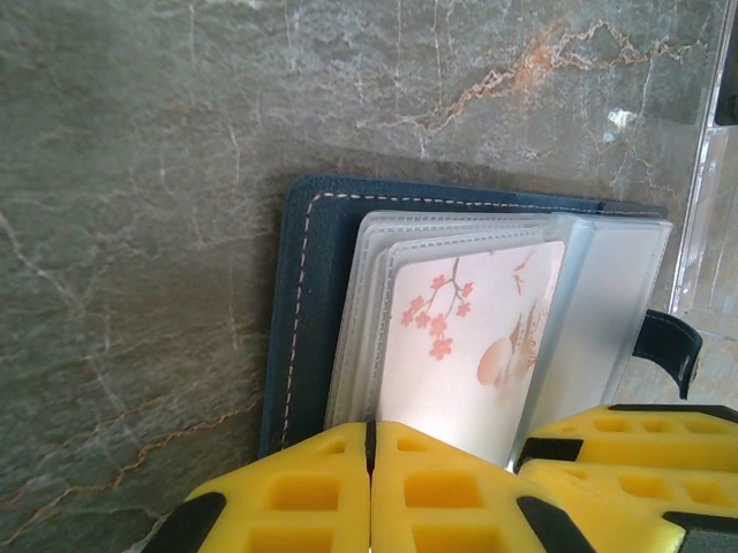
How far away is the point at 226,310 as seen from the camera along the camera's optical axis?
0.252 ft

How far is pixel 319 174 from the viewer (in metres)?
0.078

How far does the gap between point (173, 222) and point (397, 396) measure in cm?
5.4

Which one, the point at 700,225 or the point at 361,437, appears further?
the point at 700,225

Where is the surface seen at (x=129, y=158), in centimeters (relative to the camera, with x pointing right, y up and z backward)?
(-3.2, 1.6, -6.1)

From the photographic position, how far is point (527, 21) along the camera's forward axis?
0.100 metres

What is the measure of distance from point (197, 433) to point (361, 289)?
39 millimetres

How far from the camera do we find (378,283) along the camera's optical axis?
0.082 m

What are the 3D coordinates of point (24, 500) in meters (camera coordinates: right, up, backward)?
(-0.050, -0.033, -0.066)

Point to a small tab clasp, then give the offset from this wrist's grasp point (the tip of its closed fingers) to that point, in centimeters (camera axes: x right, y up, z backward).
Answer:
[669,346], offset (11.6, 0.8, -7.9)

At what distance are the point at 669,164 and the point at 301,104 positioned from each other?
0.161 meters

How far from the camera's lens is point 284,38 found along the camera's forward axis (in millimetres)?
69

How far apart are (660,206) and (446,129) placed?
0.130 m

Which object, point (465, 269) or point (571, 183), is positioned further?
point (571, 183)

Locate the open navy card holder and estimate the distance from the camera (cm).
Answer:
[302,300], 8.1 cm

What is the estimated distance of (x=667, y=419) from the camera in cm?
13.7

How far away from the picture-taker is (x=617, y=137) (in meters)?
0.141

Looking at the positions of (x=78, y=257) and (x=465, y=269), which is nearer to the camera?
(x=78, y=257)

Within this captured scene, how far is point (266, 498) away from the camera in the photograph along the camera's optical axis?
66 millimetres
